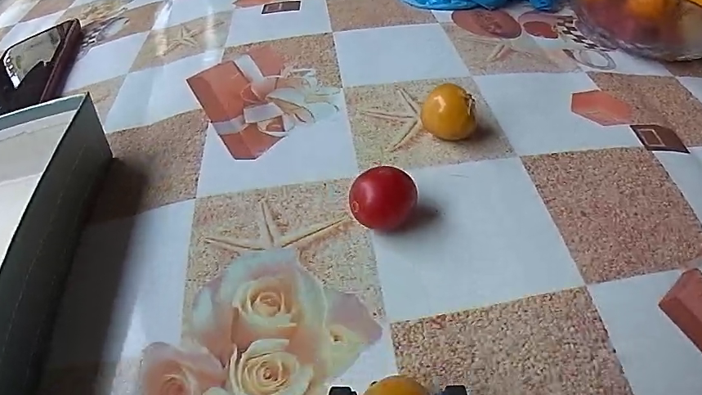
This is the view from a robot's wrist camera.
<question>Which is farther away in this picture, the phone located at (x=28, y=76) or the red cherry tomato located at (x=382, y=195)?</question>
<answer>the phone</answer>
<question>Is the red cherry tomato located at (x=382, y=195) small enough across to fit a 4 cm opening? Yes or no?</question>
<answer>yes</answer>
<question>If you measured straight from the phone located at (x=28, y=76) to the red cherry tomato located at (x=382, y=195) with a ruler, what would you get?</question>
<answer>around 0.291 m</answer>
